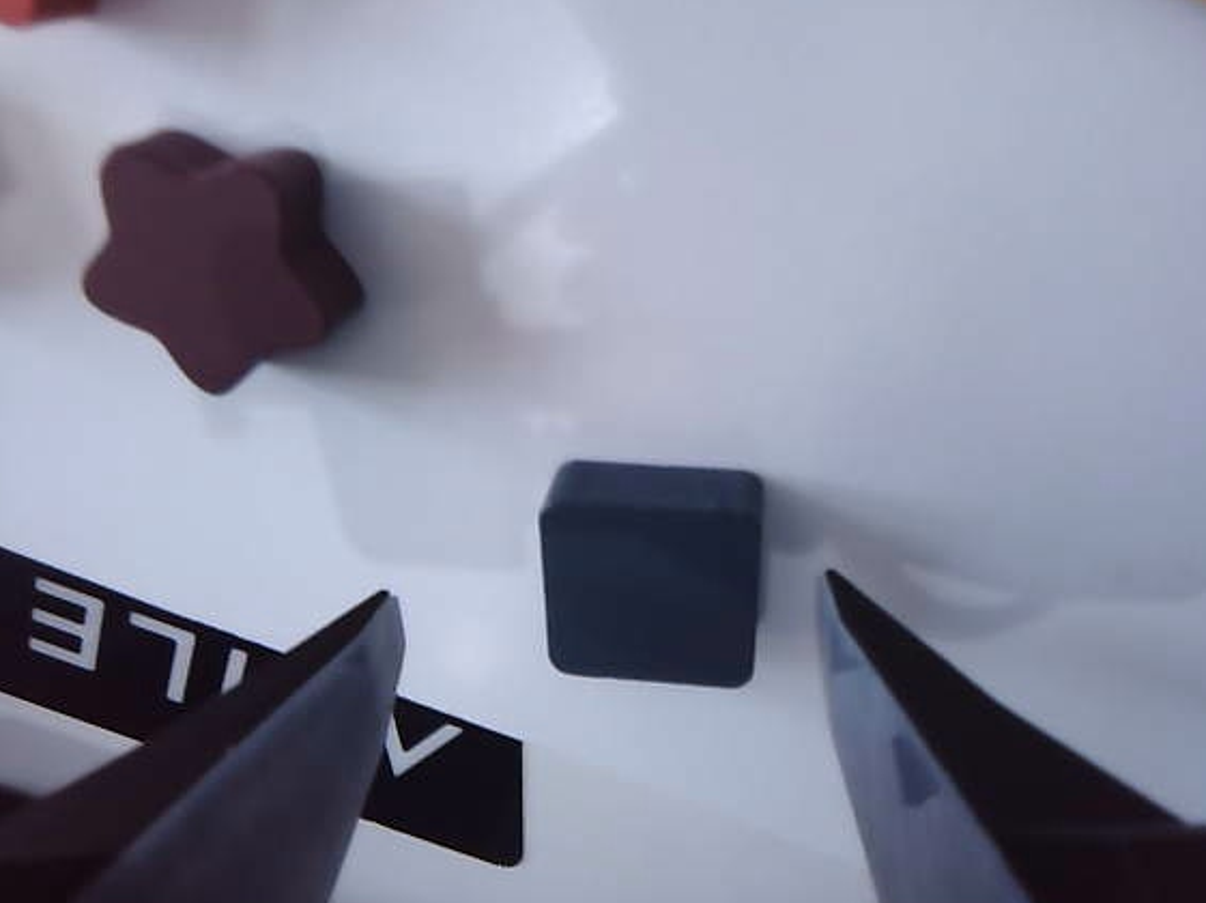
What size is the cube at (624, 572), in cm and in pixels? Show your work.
Physical size ≈ 3.1 cm
Opposite edges: (542, 567), (763, 581)
Apparent size = √((763 − 542)² + (581 − 567)²) = 221 px
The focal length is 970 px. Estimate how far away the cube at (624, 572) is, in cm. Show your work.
Depth = focal length × physical size / apparent size = 970 × 3.1 / 221 = 13.6 cm
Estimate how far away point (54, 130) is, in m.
0.12
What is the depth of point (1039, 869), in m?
0.07
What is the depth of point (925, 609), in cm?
15.3
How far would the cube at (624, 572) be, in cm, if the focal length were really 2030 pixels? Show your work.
Depth = focal length × physical size / apparent size = 2030 × 3.1 / 221 = 28.5 cm
